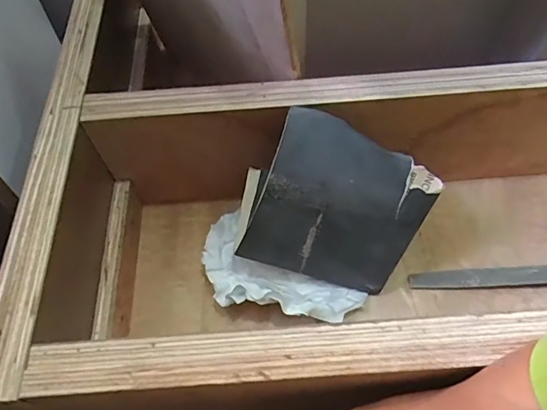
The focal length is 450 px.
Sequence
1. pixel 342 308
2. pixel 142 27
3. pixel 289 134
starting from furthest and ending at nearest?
1. pixel 142 27
2. pixel 342 308
3. pixel 289 134

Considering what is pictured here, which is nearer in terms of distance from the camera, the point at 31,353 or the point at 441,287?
the point at 31,353

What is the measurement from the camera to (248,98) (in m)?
0.43

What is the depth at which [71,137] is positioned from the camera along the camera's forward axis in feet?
1.37

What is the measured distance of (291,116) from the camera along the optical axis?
15.49 inches

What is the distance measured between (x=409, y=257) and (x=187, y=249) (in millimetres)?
250

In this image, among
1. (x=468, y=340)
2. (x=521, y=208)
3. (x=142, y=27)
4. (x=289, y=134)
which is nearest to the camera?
(x=468, y=340)

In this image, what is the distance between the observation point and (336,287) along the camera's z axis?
1.559 ft

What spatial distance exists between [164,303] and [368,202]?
24.3 centimetres

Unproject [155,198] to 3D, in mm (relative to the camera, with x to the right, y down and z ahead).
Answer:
(-143, -8, 549)

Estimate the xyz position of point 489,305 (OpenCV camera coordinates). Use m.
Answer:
(0.224, 0.104, 0.472)

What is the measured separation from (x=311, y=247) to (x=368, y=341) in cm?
13.9

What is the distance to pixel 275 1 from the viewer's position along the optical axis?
14.11 inches

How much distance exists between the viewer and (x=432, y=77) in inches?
16.82

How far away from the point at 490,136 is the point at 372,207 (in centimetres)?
16.7

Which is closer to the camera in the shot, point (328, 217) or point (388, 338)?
point (388, 338)

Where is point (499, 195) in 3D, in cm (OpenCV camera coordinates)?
(26.9, -1.2, 54.2)

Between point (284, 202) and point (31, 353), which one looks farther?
point (284, 202)

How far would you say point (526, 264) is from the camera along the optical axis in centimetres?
49.9

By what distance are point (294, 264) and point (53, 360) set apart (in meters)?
0.23

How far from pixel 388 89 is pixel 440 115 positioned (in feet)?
0.20

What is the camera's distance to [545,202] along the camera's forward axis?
53.0 centimetres

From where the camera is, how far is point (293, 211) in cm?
41.2
